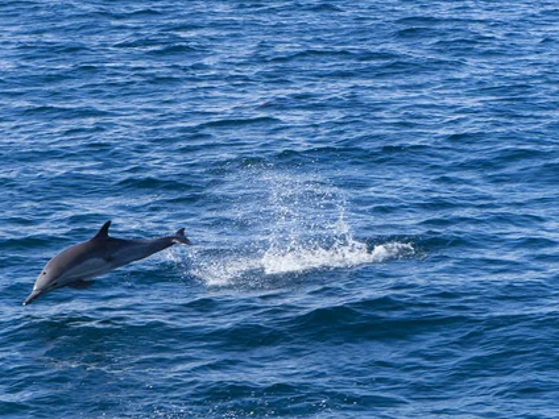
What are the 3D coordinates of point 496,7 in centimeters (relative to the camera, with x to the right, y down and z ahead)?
(1261, -1177, 7484)

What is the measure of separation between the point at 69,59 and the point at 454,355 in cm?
3611

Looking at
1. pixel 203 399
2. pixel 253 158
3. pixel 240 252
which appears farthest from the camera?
pixel 253 158

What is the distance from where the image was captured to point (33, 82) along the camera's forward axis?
6130 centimetres

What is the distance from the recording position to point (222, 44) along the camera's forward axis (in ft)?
222

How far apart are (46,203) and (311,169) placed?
10233 mm

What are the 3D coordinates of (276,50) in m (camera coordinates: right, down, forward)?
(-0.17, -8.15, 66.16)

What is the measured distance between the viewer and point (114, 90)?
2370 inches

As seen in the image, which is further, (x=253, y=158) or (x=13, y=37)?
(x=13, y=37)

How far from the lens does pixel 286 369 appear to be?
33.9 meters

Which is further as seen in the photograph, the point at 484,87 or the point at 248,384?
the point at 484,87

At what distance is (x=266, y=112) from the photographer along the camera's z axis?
56.4 metres

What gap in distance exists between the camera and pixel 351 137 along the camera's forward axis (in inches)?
2084

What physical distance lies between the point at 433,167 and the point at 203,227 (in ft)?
33.9

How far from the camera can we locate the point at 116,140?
2096 inches

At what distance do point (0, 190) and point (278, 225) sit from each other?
11004 mm

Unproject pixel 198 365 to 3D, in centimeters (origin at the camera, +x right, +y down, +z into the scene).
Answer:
(-215, 414, 3430)

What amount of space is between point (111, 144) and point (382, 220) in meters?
13.9

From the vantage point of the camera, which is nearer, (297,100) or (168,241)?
(168,241)

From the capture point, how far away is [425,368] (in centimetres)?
3373

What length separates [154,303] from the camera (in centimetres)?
3849

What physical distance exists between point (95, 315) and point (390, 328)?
338 inches

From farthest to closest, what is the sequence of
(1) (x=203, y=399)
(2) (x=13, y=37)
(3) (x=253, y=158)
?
(2) (x=13, y=37)
(3) (x=253, y=158)
(1) (x=203, y=399)
